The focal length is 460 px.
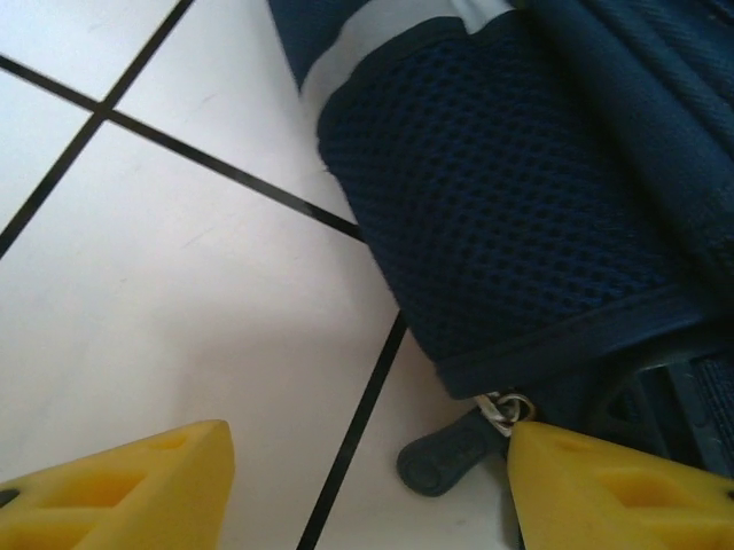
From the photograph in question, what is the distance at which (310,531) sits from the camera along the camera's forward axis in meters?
0.106

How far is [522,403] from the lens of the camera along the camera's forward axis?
0.099m

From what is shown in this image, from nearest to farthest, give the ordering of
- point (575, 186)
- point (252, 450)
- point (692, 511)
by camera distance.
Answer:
point (692, 511) → point (575, 186) → point (252, 450)

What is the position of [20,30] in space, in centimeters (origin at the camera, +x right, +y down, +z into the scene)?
(-9.7, -7.0, 12.7)

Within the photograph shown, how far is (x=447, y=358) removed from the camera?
9.1 centimetres

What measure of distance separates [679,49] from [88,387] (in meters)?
0.137

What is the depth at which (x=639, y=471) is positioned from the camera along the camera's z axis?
71mm

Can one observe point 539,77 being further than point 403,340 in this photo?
No

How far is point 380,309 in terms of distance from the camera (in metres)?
0.122

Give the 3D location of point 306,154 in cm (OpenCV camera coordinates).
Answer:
(-1.7, -3.6, 13.1)

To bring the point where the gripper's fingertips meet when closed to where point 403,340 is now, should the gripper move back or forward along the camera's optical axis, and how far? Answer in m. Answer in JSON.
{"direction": "forward", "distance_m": 0.028}

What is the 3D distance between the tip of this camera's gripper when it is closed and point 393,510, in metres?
0.029

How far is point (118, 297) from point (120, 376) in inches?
0.77

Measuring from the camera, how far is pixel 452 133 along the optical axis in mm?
85

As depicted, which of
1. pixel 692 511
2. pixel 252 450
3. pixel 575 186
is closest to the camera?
pixel 692 511

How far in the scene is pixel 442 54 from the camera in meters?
0.085

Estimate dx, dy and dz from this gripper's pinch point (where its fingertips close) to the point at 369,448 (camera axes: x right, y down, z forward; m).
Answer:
(0.000, 0.009, 0.019)

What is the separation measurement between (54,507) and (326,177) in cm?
9.6

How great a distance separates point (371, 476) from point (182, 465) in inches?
2.09

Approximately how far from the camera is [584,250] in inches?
3.08

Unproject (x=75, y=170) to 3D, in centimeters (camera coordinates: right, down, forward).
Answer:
(-7.7, -2.9, 11.9)

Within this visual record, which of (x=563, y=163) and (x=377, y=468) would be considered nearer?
(x=563, y=163)

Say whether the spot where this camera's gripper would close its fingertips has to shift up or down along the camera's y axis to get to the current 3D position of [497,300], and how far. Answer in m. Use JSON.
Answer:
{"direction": "up", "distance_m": 0.030}

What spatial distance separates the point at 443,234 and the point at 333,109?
37 mm

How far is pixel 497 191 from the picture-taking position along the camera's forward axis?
8.3 cm

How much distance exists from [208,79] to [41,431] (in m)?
0.102

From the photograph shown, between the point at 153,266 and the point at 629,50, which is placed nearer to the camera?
the point at 629,50
